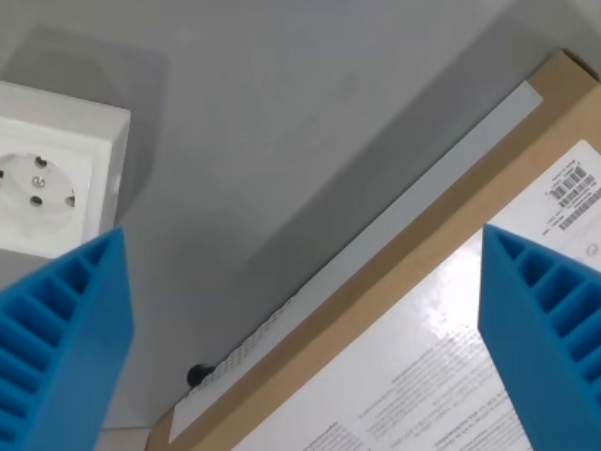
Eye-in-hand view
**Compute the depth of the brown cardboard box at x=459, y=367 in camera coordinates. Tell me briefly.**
Roughly 15.9 inches from the viewpoint.

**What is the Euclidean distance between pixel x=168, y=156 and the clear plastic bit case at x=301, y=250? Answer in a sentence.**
I can't answer that: there isn't a clear plastic bit case in the photo.

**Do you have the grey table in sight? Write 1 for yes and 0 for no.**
1

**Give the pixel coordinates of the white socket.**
x=37, y=172

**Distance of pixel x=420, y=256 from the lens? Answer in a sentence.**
It's about 15.1 inches away.

